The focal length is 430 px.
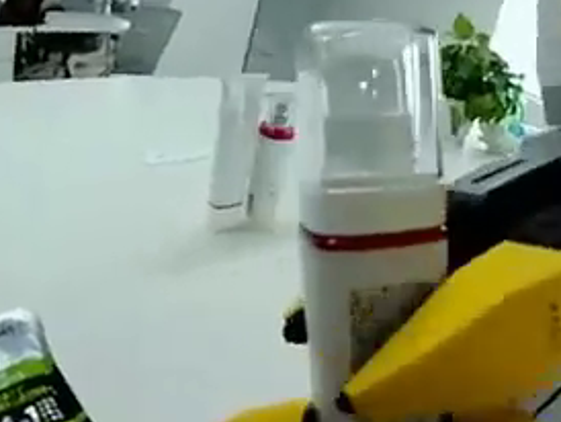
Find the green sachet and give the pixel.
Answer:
[1, 406]

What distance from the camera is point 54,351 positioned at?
1.013 feet

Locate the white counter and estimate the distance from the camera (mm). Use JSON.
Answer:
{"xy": [66, 201], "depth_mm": 512}

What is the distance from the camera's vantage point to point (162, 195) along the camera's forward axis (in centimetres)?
57.9

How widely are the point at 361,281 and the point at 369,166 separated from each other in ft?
0.07

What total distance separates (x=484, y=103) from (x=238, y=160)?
0.88 meters

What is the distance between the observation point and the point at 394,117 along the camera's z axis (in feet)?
0.26

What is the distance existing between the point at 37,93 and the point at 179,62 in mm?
2218

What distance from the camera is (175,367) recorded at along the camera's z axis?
0.33 meters

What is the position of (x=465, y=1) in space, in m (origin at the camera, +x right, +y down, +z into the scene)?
(1.158, -1.399, 2.412)

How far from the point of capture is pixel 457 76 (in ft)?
3.59

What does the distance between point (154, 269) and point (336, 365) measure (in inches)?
14.94

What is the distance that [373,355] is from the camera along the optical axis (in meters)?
0.08

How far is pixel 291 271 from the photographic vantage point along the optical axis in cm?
48.0

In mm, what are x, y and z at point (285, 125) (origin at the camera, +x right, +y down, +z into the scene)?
(4, -97, 493)

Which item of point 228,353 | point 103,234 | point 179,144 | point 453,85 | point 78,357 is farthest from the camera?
point 453,85

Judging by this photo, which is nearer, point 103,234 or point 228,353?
point 228,353

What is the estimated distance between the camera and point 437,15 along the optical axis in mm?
2583

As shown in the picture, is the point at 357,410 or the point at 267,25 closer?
the point at 357,410
